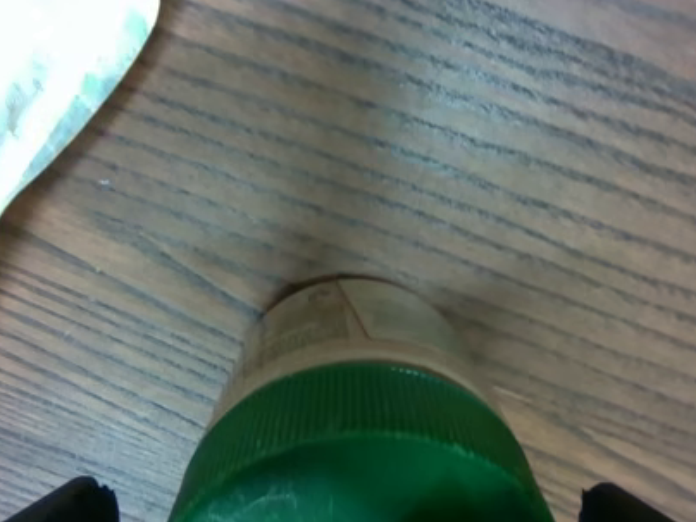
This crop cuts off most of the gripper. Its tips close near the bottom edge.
Estimate how far from the lens the green-capped container at (x=360, y=509) is. (in centimetres) No need to be exact. Number only. -> 8
